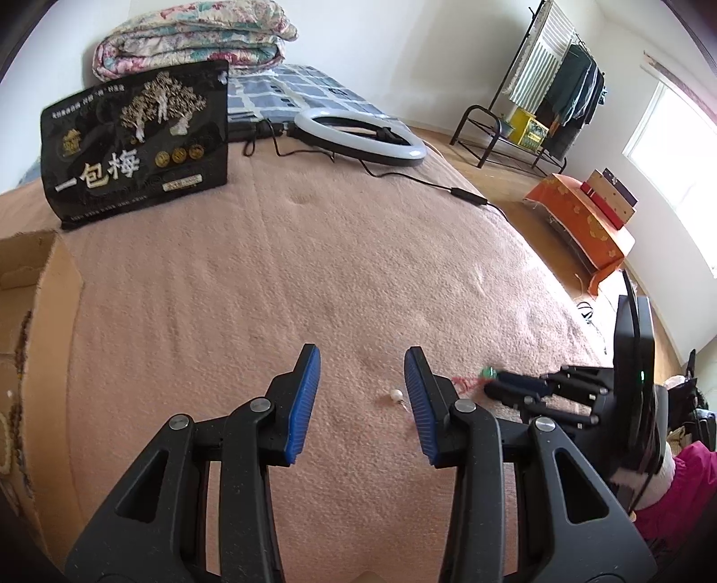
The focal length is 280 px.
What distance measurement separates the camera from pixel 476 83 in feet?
5.152

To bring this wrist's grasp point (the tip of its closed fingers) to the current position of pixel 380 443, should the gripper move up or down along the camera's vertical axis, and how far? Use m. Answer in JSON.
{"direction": "down", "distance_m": 0.075}

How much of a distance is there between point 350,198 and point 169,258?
22.3 centimetres

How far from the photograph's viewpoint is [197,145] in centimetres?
23.1

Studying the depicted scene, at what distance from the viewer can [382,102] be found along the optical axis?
1526 mm

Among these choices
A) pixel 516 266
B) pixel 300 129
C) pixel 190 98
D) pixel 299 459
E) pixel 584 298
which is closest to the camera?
pixel 299 459

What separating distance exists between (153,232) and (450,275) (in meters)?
0.319

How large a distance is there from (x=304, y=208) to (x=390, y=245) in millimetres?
104

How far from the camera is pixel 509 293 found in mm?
311

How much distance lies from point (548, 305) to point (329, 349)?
0.321m

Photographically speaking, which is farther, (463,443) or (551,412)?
(551,412)

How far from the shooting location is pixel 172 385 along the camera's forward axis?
0.146 metres

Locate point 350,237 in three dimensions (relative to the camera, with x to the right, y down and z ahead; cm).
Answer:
(-1.0, -4.8, 28.8)

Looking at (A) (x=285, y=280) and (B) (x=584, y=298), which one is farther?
(B) (x=584, y=298)

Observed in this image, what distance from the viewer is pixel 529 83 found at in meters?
1.247

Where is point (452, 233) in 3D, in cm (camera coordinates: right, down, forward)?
(12.4, -6.6, 35.1)

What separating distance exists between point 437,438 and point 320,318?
0.160m

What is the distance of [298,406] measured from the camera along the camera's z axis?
0.079m

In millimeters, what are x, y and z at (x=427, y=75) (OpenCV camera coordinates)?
(457, -1396, 1432)

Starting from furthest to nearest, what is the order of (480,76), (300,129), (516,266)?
(480,76)
(300,129)
(516,266)

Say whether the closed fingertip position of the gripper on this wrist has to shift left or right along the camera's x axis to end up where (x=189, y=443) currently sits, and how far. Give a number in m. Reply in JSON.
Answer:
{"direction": "left", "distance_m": 0.046}

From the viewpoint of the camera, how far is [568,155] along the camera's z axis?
205.7 cm

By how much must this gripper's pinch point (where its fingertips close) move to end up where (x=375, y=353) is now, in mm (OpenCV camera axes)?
(13, 20, 79)

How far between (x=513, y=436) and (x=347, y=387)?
0.137m

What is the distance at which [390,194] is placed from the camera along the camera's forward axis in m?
0.372

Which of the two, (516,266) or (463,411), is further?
(516,266)

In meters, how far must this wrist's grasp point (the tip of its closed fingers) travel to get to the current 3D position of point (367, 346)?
0.082
